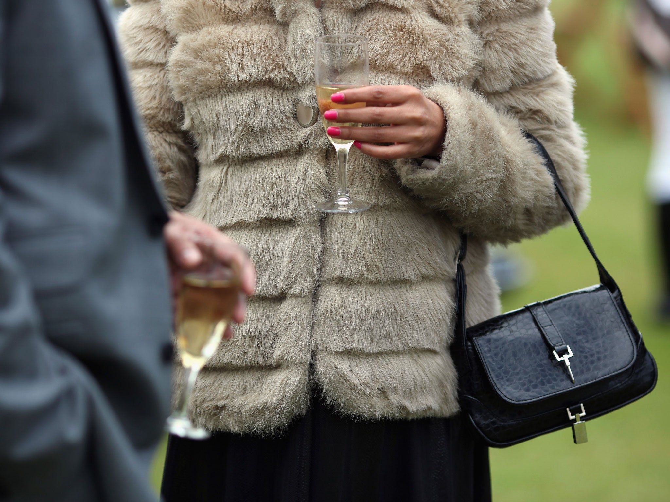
> What's the depth to the surface at (255, 367)? Round it.
Roughly 1.4 m.
> From where this photo was taken, how far away is the champagne flute at (202, 328)? Round it.
Roughly 1.1 m.
> How far is the handbag flap from me, looking through this camera? Round it.
Roughly 1.5 m.
> What's the camera depth reading for the black leather handbag? Round it.
Roughly 1.5 m.
